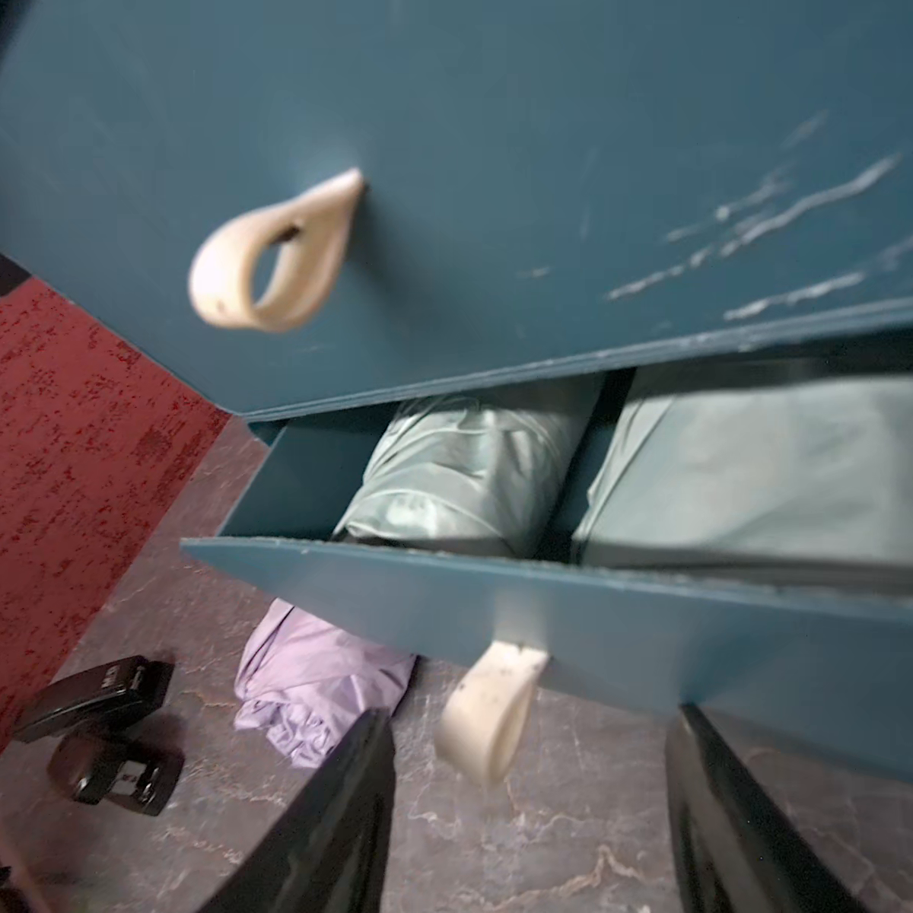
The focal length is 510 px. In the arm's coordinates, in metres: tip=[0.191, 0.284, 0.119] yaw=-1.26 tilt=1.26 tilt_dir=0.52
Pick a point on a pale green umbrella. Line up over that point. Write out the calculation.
Pale green umbrella: pixel (465, 474)
Where the gripper would land: (525, 739)
Offset right in the picture ≈ -0.010 m
Offset up in the picture ≈ 0.055 m
Picture right, in the arm's axes = (cos(yaw), sin(yaw)) = (cos(-1.26), sin(-1.26)) = (0.306, -0.952)
Picture up, in the arm's axes = (-sin(yaw), cos(yaw)) = (0.952, 0.306)
Move = offset right * picture right + offset up * picture up = -0.010 * (0.306, -0.952) + 0.055 * (0.952, 0.306) = (0.049, 0.026) m
Target = tip + move = (0.191, 0.284) + (0.049, 0.026) = (0.240, 0.310) m
Length of the move = sqrt(0.049^2 + 0.026^2) = 0.055 m
Lined up before the move (within 0.02 m)? 0.055 >= 0.02, so no
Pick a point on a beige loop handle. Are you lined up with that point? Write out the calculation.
Beige loop handle: pixel (488, 712)
Where the gripper would land: (525, 739)
Offset right in the picture ≈ -0.005 m
Offset up in the picture ≈ 0.004 m
Picture right, in the arm's axes = (cos(yaw), sin(yaw)) = (cos(-1.26), sin(-1.26)) = (0.306, -0.952)
Picture up, in the arm's axes = (-sin(yaw), cos(yaw)) = (0.952, 0.306)
Move = offset right * picture right + offset up * picture up = -0.005 * (0.306, -0.952) + 0.004 * (0.952, 0.306) = (0.002, 0.006) m
Target = tip + move = (0.191, 0.284) + (0.002, 0.006) = (0.193, 0.290) m
Length of the move = sqrt(0.002^2 + 0.006^2) = 0.006 m
Lined up (within 0.02 m)? 0.006 < 0.02, so yes
